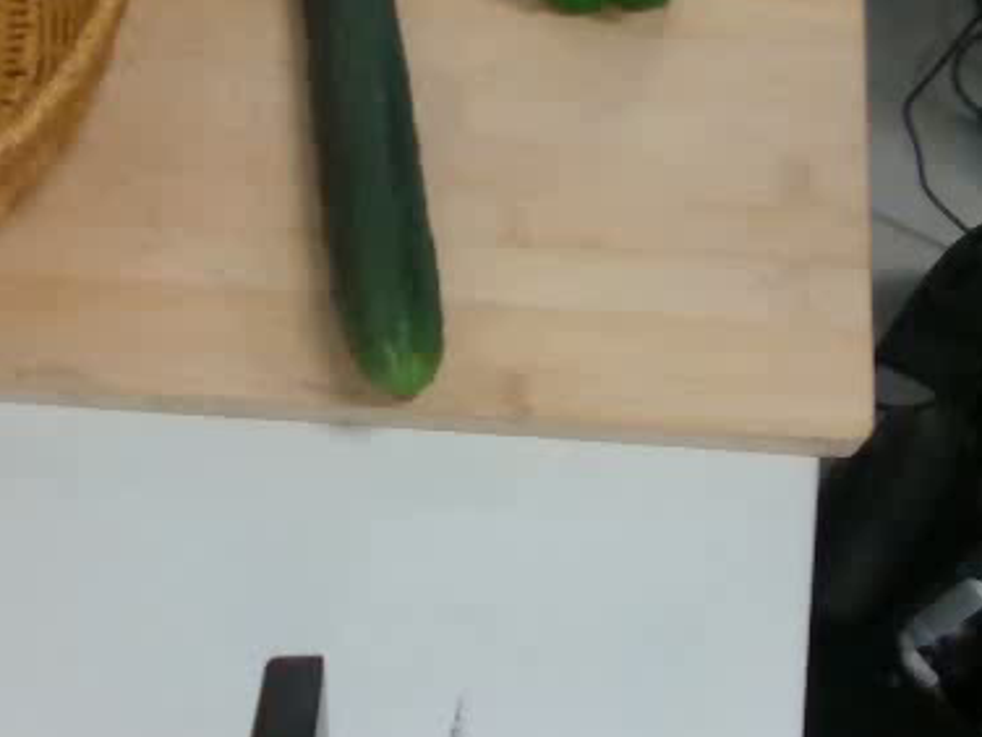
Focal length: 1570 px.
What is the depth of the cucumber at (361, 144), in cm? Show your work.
True size: about 3.7 cm
Opposite edges: (318, 150), (416, 138)
Size in the image = sqrt((416 - 318)^2 + (150 - 138)^2) = 99 px
Depth = focal length * true size / size in the image = 1570 * 3.7 / 99 = 58.7 cm
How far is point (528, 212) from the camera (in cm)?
60.6
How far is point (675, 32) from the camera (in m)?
0.634
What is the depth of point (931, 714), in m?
1.001
